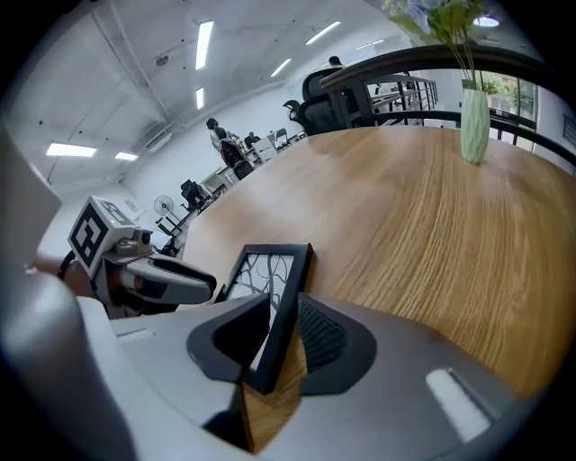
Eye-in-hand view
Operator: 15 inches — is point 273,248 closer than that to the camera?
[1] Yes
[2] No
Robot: 1
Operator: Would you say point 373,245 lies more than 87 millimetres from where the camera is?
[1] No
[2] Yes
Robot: 2
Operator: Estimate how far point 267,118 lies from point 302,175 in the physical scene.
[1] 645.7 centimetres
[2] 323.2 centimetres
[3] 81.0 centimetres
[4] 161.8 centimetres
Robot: 1
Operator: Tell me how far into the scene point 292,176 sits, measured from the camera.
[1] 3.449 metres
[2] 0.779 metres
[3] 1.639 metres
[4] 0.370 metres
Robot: 4
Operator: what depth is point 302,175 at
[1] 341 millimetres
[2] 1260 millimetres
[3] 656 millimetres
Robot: 1
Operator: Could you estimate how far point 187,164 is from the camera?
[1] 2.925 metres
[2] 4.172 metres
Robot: 2
